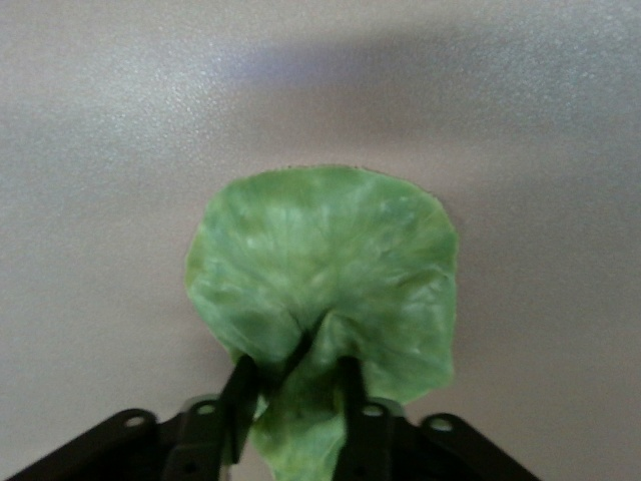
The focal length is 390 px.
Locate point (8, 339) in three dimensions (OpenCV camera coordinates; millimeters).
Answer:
(-130, 39, 159)

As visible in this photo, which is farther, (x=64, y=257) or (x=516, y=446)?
(x=516, y=446)

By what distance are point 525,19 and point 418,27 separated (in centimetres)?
3.2

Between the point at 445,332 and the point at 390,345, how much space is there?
0.84 inches

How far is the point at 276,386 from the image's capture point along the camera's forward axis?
146 millimetres

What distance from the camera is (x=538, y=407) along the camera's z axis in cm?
16.6

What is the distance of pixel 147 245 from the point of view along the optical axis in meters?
0.143

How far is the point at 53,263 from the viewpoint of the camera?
0.479 ft

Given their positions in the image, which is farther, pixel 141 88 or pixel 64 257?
pixel 64 257

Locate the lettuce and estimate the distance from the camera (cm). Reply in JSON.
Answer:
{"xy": [326, 276], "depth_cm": 13.5}

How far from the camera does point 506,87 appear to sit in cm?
12.1

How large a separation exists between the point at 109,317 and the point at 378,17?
0.146 meters

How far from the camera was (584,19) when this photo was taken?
0.375ft

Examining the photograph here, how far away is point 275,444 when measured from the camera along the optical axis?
0.476 feet

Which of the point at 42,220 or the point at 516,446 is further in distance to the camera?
the point at 516,446

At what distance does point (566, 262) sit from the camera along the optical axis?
14.2 cm

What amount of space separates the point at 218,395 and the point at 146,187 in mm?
76

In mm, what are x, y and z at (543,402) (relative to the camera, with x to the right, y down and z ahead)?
(94, 67, 165)
